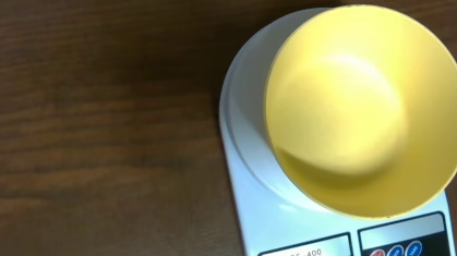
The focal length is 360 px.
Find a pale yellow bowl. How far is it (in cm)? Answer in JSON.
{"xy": [368, 110], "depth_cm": 24.1}
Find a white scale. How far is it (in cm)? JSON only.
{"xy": [324, 254], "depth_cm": 24.5}
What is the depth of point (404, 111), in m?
0.237
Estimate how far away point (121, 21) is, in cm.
26.7
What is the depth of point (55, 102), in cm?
25.5
